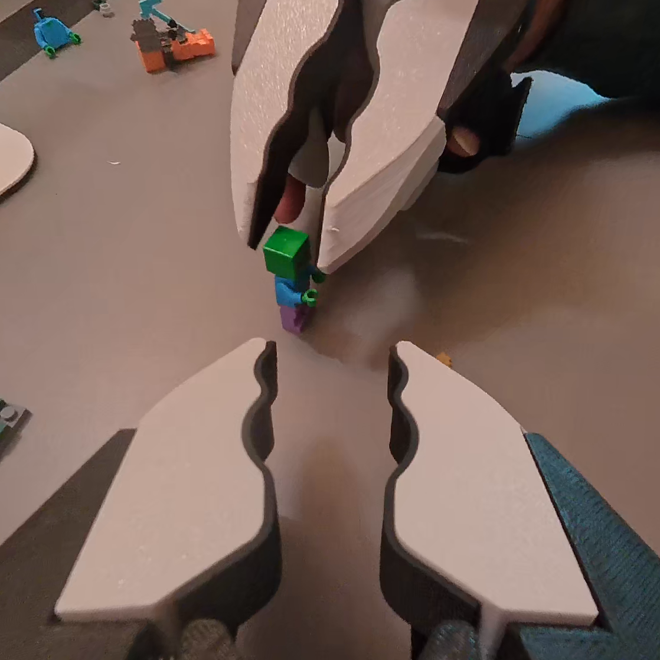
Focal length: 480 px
(1) Check which of the point at (242, 166) and the point at (418, 265) is farther from the camera.
Solution: the point at (418, 265)
(2) depth from camera for the point at (28, 283)
Solution: approx. 21.2 cm
(3) How far away from the viewer does the point at (476, 29) sit?
Solution: approx. 14.8 cm
(4) Please tell me the depth of the point at (10, 520) as seen from the camera.
Solution: approx. 15.3 cm
(5) From the point at (418, 265), how far is the point at (242, 166)?
Solution: approx. 8.9 cm
(6) How far is the point at (433, 226) from where the picture was taken?
Solution: approx. 22.8 cm
